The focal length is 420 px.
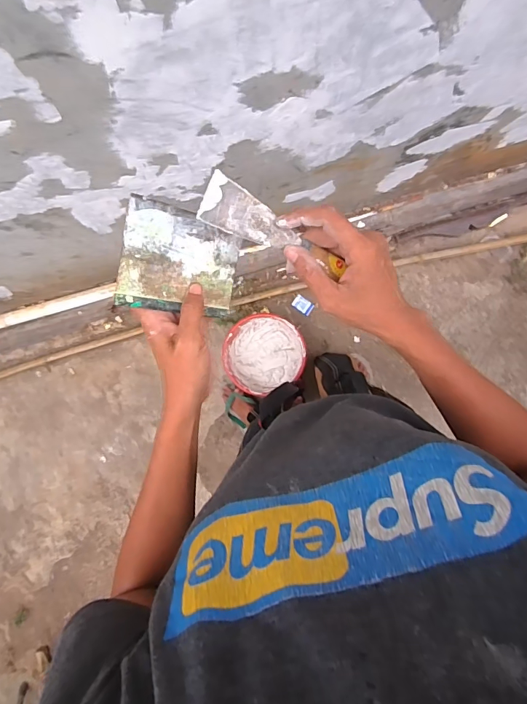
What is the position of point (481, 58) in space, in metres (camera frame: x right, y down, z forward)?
(0.349, -0.469, 0.668)

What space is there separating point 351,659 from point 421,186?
1.344 meters

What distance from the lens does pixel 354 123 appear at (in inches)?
29.79

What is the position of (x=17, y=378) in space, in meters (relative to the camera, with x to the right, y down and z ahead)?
(-0.906, 0.098, 1.538)

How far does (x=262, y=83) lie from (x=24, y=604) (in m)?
1.926

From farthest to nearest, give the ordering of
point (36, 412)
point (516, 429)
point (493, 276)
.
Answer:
point (36, 412) → point (493, 276) → point (516, 429)

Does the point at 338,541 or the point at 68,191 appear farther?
the point at 68,191

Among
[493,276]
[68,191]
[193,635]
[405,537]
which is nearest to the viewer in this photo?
[193,635]

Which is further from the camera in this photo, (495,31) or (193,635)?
(495,31)

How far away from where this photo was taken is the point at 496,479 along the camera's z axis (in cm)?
24.7

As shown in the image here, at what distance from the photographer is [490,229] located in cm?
130.8

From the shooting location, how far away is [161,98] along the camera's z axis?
0.565m

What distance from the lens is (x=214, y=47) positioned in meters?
0.496

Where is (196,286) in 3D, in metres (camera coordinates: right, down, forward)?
(-0.061, -0.060, 0.384)

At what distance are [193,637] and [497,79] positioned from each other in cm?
93.3

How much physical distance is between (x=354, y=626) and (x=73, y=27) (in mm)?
564

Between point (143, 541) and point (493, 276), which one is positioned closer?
point (143, 541)

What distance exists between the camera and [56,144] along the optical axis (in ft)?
1.983

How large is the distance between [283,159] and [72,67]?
0.450 metres

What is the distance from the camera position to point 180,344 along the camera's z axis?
1.170ft

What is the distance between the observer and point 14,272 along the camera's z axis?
1108 mm

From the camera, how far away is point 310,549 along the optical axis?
24.9 centimetres

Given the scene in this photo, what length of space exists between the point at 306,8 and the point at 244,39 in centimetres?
7.7
